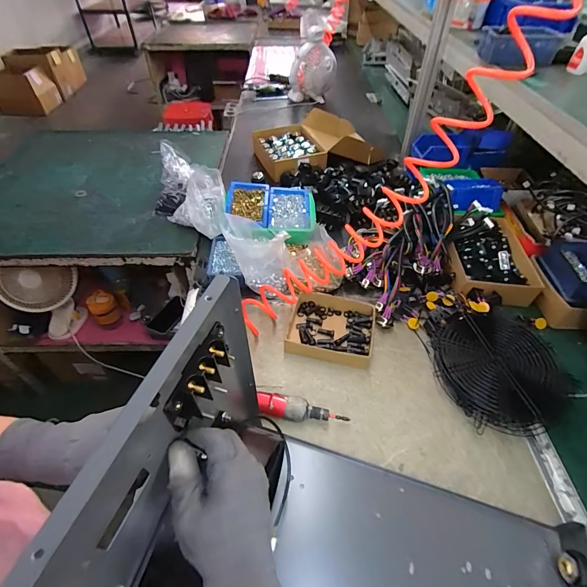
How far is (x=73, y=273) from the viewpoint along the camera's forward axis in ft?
3.509

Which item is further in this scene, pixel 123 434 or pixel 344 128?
pixel 344 128

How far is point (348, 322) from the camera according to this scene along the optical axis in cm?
74.6

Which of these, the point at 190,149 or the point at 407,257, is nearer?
the point at 407,257

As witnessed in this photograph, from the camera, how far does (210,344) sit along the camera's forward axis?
12.37 inches

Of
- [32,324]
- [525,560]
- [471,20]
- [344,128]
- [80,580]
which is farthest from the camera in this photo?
[344,128]

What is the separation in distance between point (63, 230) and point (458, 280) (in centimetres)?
107.3

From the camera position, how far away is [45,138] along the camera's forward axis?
4.419ft

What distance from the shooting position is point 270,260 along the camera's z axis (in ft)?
2.482

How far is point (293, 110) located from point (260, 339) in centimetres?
131.9

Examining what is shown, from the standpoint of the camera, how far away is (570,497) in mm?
536

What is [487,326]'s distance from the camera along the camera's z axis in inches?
26.94

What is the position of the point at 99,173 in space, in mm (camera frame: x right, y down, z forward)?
(-677, -422, 1194)

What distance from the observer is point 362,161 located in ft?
4.040

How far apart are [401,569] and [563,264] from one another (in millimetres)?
716

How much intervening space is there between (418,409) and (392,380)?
0.069 metres

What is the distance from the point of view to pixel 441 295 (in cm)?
76.9

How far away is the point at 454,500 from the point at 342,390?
0.238 meters

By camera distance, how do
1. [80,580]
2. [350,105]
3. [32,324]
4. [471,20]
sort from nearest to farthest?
[80,580]
[471,20]
[32,324]
[350,105]

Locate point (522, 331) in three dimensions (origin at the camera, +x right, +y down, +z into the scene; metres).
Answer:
(0.456, 0.075, 0.672)

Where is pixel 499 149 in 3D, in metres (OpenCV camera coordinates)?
(0.697, -0.487, 1.133)

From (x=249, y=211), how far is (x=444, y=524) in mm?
782
